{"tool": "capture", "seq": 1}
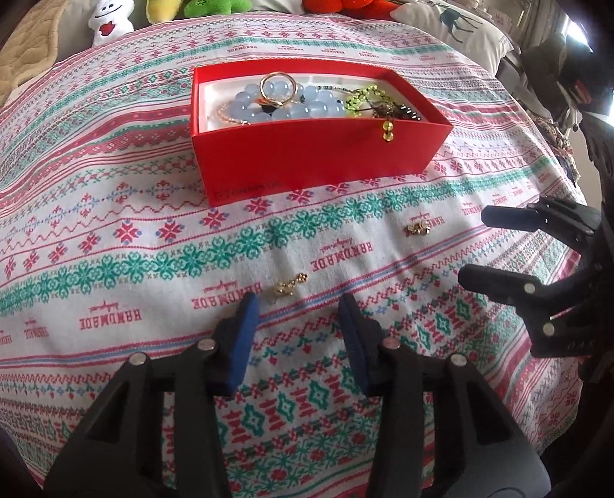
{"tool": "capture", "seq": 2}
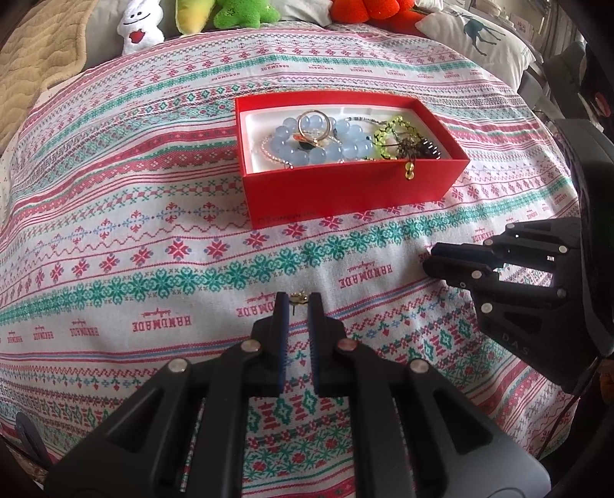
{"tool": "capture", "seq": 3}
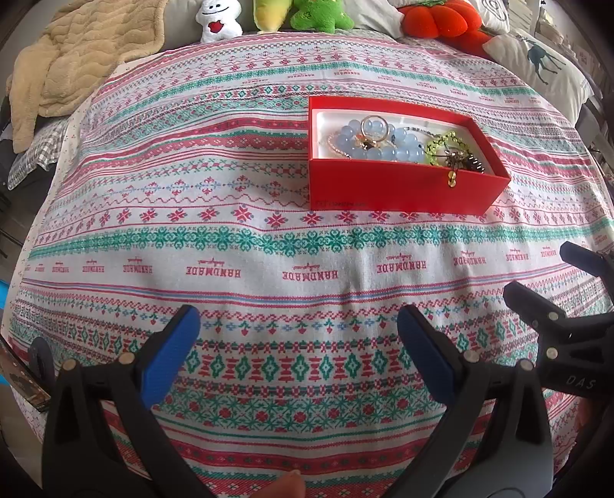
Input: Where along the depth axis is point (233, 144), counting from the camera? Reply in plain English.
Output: I'd say 9.1 in.
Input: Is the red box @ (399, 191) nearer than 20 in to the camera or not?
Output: Yes.
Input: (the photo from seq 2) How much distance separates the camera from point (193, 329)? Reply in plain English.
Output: Looks like 5.1 in.
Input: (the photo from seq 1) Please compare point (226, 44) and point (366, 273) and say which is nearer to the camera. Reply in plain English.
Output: Pretty sure it's point (366, 273).
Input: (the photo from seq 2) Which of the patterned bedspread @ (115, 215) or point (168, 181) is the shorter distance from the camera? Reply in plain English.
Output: the patterned bedspread @ (115, 215)
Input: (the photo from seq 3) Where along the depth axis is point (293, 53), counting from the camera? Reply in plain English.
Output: I'd say 12.4 in.
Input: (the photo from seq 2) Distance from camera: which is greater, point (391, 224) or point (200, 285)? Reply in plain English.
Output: Point (391, 224) is further.
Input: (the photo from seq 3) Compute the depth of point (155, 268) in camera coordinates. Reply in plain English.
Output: About 6.4 in from the camera.
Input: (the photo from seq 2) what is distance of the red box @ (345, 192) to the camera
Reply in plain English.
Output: The red box @ (345, 192) sits about 6.2 in away.
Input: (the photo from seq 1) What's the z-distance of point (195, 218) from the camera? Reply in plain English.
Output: Approximately 5.4 in.
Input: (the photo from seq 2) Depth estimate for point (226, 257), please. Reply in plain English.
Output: Close to 6.3 in.
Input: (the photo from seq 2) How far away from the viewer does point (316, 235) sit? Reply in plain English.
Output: The depth is 6.8 in.
